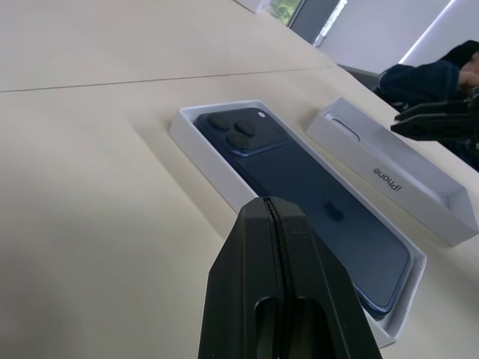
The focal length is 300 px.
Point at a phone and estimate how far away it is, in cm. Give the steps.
Location: (247, 136)
Edges: (228, 110), (399, 292)
Apparent span = sqrt((399 - 228)**2 + (292 - 110)**2) = 250 px
True span ~ 15.6 cm
Distance = focal length * true span / apparent span = 300 * 15.6 / 250 = 18.7 cm
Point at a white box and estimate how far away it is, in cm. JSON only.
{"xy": [223, 177], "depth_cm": 17.2}
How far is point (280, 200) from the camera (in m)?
0.09
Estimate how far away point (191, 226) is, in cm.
15.1
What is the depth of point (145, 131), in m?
0.18
